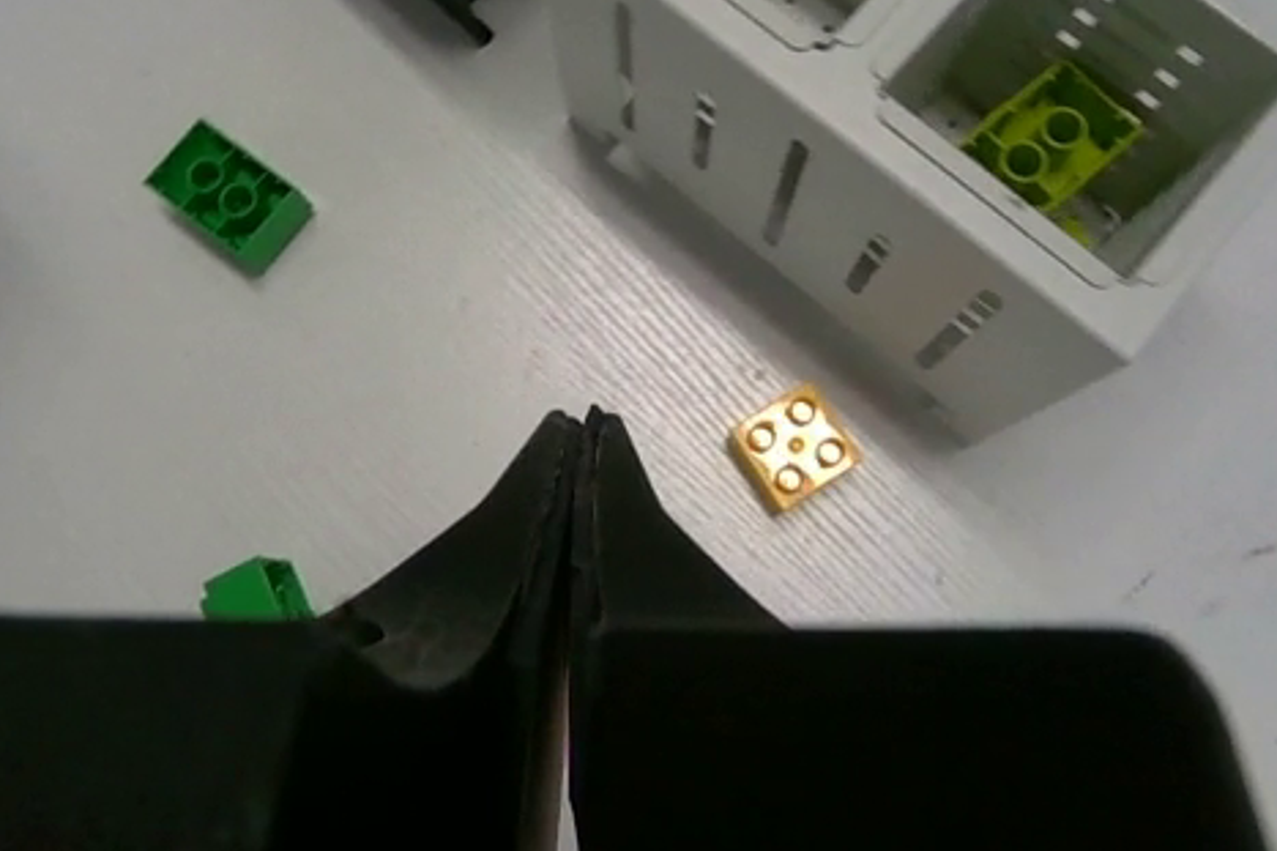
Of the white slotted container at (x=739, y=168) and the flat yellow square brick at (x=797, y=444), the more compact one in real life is the flat yellow square brick.
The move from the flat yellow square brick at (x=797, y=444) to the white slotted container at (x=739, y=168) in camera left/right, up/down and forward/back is 22 millimetres to the left, 86 millimetres up and 30 millimetres back.
